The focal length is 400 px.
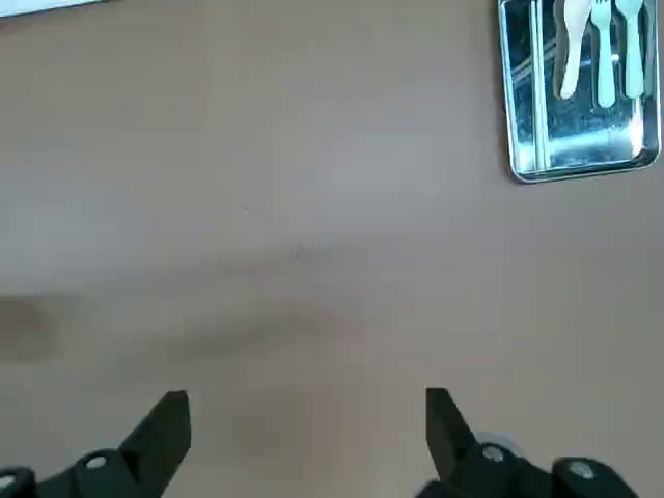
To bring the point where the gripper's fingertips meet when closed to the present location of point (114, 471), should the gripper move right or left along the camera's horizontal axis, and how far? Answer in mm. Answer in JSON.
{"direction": "left", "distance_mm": 42}

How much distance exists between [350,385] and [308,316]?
0.392 ft

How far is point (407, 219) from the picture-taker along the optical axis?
566mm

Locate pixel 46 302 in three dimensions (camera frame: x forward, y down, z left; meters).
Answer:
(0.578, 0.075, 0.416)

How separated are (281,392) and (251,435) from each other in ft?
0.267

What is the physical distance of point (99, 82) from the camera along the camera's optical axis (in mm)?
547

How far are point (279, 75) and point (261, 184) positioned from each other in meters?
0.150

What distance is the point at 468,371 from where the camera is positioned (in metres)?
0.588

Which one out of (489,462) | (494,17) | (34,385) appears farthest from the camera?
(34,385)

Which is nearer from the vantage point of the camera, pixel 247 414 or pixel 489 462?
pixel 489 462

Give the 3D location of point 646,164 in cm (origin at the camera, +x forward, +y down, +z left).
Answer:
(55.5, -12.0, -43.7)

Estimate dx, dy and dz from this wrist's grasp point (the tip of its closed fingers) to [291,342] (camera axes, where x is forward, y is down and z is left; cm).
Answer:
(42.8, 7.9, 5.3)

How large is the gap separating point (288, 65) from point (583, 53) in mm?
403

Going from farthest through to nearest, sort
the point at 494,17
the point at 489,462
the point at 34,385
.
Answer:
the point at 34,385 → the point at 494,17 → the point at 489,462

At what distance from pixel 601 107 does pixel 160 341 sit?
0.706 m

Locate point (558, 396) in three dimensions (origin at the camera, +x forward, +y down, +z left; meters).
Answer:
(0.592, 0.217, -0.335)

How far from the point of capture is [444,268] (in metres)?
0.572

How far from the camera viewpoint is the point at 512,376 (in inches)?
23.17

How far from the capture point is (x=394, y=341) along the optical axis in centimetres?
58.4

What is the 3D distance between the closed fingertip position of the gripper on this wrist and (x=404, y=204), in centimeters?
43.8

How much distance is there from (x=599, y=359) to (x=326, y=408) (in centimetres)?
40.8

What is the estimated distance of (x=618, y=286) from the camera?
57.5 centimetres

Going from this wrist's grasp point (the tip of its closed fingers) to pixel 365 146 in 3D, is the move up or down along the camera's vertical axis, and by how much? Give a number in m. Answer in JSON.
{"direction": "up", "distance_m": 0.198}

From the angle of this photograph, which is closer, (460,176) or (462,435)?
(462,435)

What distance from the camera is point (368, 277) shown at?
1.883 ft

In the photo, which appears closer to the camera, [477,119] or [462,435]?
[462,435]

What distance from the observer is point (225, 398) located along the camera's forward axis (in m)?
0.592
